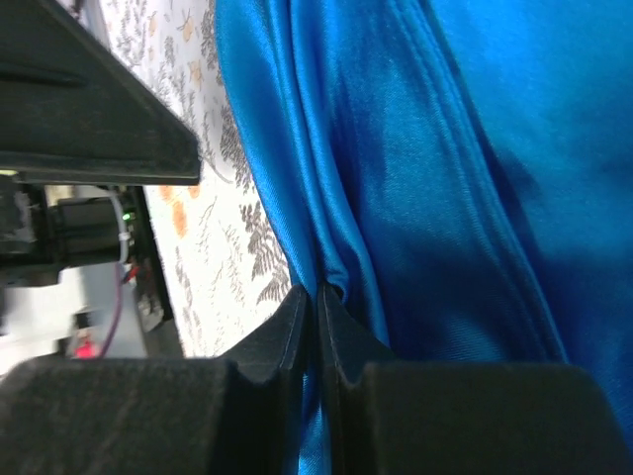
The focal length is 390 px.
The z-distance from the camera to the spot at pixel (528, 318) is 9.8cm.
From the viewpoint of this photo, the spot at pixel (176, 28) is 24.7cm away.
Checking the spot at pixel (569, 30) against the spot at pixel (251, 300), the one with less depth is the spot at pixel (569, 30).
